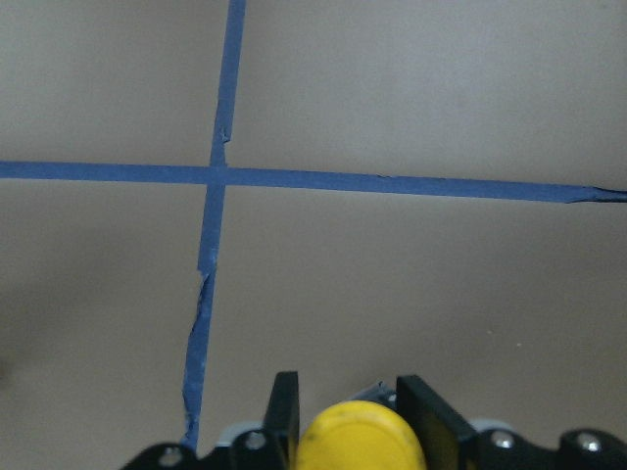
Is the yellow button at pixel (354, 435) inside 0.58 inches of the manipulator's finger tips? nope
